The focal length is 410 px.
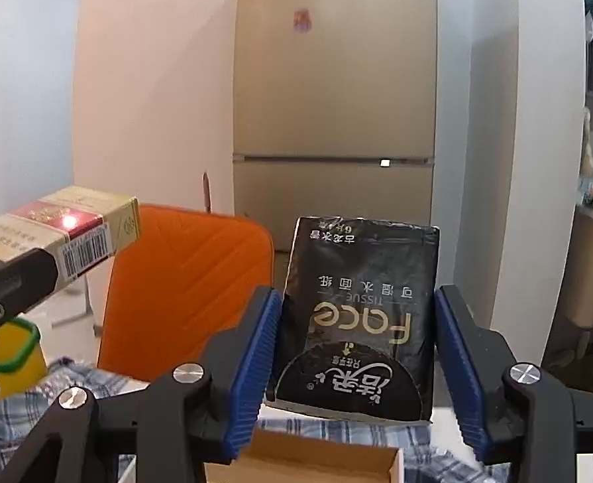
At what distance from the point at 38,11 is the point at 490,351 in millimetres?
3593

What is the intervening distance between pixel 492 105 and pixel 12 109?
3.162 m

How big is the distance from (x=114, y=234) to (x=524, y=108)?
111.1 cm

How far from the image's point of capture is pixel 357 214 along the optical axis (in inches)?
40.31

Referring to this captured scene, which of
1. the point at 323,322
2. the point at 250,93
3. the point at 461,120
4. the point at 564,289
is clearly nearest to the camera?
the point at 323,322

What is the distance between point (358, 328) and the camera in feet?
0.366

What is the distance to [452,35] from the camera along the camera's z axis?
1302 millimetres

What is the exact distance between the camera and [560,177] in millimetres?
998

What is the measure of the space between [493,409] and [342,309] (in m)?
0.056

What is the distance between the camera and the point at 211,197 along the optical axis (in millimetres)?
1583

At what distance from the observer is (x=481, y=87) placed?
1236mm

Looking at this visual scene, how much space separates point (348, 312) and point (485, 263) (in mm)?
1272

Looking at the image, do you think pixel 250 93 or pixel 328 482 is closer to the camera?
pixel 328 482

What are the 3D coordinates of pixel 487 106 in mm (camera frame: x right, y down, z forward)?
(627, -439, 1182)

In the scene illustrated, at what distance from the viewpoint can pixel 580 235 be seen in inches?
43.02

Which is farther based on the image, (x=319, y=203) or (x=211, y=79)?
(x=211, y=79)

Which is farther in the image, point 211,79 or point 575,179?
point 211,79

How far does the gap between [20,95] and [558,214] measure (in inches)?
134.90

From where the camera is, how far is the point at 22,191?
2.679 meters

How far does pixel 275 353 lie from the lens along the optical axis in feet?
0.365

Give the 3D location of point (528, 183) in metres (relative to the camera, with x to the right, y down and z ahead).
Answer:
(0.658, -0.154, 1.018)

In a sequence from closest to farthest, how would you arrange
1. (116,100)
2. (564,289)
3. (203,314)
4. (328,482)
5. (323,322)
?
1. (323,322)
2. (328,482)
3. (203,314)
4. (564,289)
5. (116,100)

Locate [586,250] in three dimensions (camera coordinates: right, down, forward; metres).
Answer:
(0.928, 0.057, 1.080)
